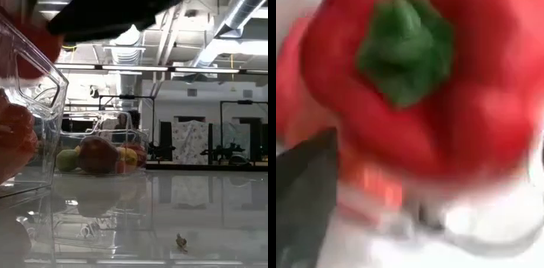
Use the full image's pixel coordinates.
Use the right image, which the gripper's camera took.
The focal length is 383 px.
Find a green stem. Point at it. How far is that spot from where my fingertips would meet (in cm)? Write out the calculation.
Where the fingertips would meet: at (445, 147), depth ≈ 10.9 cm
Green stem: at (437, 44), depth ≈ 8.9 cm
Ahead = object depth - fingertip depth = 8.9 - 10.9 = -2.0 cm
Right of the fingertips ≈ -0.4 cm
Down from the fingertips ≈ -2.7 cm
Total distance = √(ahead² + right² + down²) = √((-2.0)² + (-0.4)² + (-2.7)²) = 3.4 cm
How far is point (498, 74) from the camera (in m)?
0.082
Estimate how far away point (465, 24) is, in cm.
8.6
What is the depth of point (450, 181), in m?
0.089
